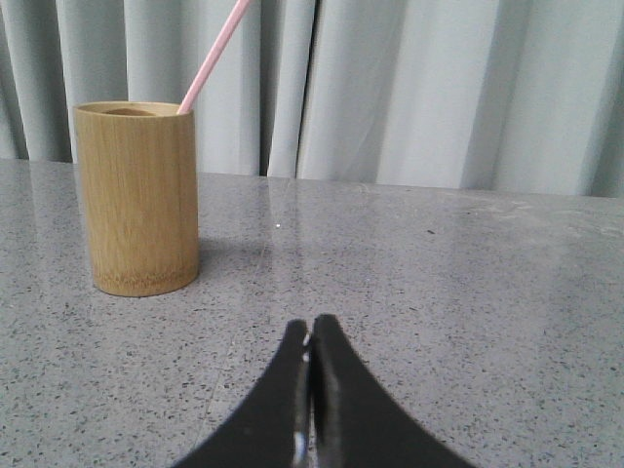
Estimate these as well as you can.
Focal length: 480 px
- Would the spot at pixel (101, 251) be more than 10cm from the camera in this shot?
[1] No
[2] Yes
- [2] Yes
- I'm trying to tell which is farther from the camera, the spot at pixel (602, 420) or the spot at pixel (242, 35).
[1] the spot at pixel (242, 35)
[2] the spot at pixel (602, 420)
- [1] the spot at pixel (242, 35)
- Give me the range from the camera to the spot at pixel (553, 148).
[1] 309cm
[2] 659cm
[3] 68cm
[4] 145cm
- [3] 68cm
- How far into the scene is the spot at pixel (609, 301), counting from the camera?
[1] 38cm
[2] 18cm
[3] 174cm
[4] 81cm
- [1] 38cm
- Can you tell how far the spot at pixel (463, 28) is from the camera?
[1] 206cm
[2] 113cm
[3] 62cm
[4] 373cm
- [3] 62cm
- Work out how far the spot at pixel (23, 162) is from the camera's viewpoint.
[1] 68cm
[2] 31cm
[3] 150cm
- [1] 68cm
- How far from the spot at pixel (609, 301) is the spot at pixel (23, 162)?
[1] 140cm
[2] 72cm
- [2] 72cm
